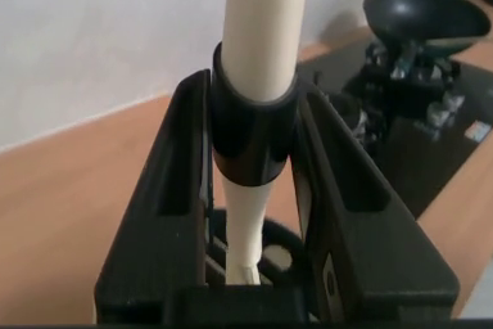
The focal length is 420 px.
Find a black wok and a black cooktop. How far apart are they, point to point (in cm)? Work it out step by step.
Black wok: pixel (415, 13), depth ≈ 96.1 cm
Black cooktop: pixel (420, 158), depth ≈ 64.8 cm
Gap in the image plane ≈ 32.8 cm
Depth gap = 96.1 - 64.8 = 31.3 cm
Straight-line distance = sqrt(gap in the image plane^2 + depth gap^2) = sqrt(32.8^2 + 31.3^2) = 45.3 cm
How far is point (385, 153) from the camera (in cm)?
65.4
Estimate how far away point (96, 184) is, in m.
0.56
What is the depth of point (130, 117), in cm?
71.6
